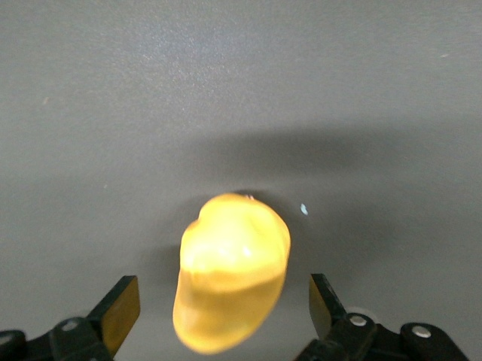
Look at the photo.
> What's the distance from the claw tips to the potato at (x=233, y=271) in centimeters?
approx. 2.6 centimeters
